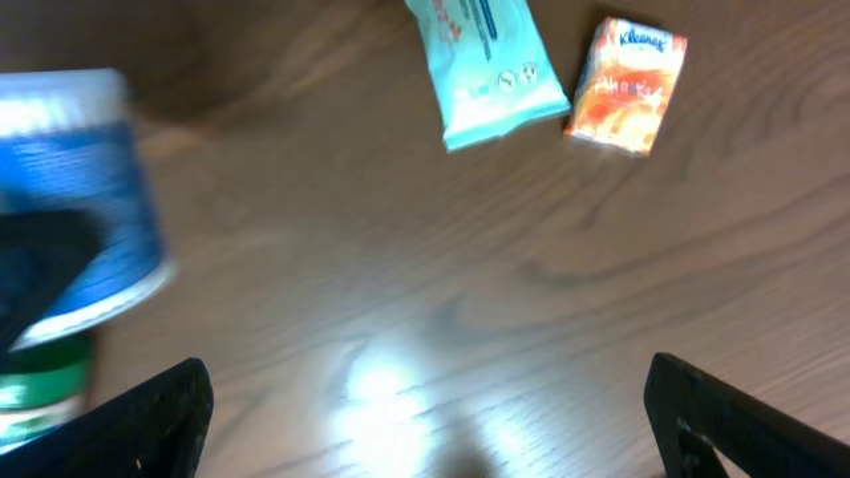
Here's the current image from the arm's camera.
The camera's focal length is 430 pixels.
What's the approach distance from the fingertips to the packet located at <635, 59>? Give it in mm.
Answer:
approx. 218 mm
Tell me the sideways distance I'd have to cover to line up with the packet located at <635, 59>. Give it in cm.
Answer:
right 13.2 cm
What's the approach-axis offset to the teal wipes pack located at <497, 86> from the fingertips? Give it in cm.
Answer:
approx. 21.8 cm
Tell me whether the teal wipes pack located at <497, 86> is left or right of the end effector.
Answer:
right
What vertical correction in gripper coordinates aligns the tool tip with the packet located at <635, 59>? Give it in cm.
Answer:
up 6.1 cm
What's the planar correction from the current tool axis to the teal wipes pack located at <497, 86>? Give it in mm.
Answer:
right 47 mm / up 44 mm
